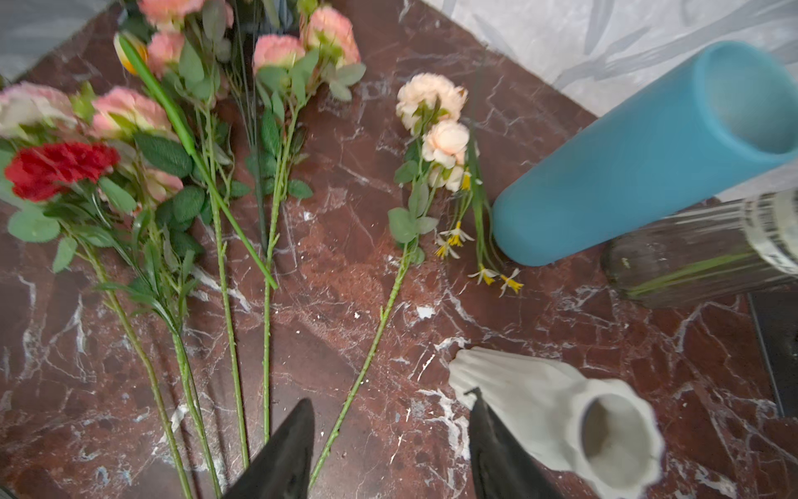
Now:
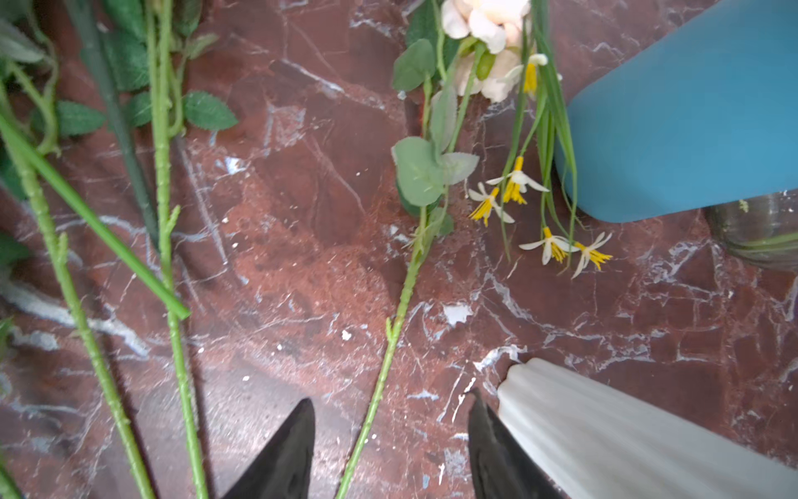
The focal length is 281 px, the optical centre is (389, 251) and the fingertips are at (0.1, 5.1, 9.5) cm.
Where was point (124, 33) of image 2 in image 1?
[267, 152]
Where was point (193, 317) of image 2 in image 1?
[276, 292]
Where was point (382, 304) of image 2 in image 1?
[379, 300]
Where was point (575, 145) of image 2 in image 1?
[498, 217]
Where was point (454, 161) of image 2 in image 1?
[424, 221]
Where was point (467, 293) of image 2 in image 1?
[432, 300]
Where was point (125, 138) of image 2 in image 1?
[260, 199]
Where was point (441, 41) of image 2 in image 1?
[421, 161]
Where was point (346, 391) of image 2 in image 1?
[353, 349]
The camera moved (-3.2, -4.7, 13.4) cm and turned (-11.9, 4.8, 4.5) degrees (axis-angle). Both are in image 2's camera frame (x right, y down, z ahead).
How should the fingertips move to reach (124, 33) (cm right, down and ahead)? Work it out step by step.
Same point in image 1: (267, 152)
Lens distortion: small
Without the rotation = (267, 152) rotated by (11.9, -4.8, -4.5) degrees = (212, 87)
Disparity in x = 212 - 124 = 88 px
Pixels from centre = 212 - 389 = -177 px
Depth = (focal length × move right - pixels from centre × move ahead) / disparity = (281 × (-3.2) - (-177) × 13.4) / 88 = (-899.2 - (-2371.8)) / 88 = 1472.6 / 88 = 16.7 cm
Right of the camera ≈ -15.9 cm
Down from the camera ≈ -12.2 cm
From the fingertips = (right, down, depth) - fingertips = (-15.9, -12.2, 16.7) - (0.1, 5.1, 9.5) = (-16.0, -17.3, 7.2) cm
Would closing now pinch that exact spot? no
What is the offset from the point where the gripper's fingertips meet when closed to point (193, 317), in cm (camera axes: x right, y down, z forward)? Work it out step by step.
Same point in image 1: (276, 292)
Lens distortion: small
Without the rotation = (276, 292) rotated by (11.9, -4.8, -4.5) degrees = (251, 244)
Disparity in y = 244 - 317 = -73 px
Pixels from centre = 244 - 251 = -7 px
Depth = (focal length × move down - pixels from centre × move ahead) / disparity = (281 × (-4.7) - (-7) × 13.4) / (-73) = (-1320.7 - (-93.8)) / (-73) = -1226.9 / (-73) = 16.8 cm
Right of the camera ≈ -11.8 cm
Down from the camera ≈ 3.6 cm
From the fingertips = (right, down, depth) - fingertips = (-11.8, 3.6, 16.8) - (0.1, 5.1, 9.5) = (-11.9, -1.5, 7.3) cm
Would closing now pinch that exact spot? no
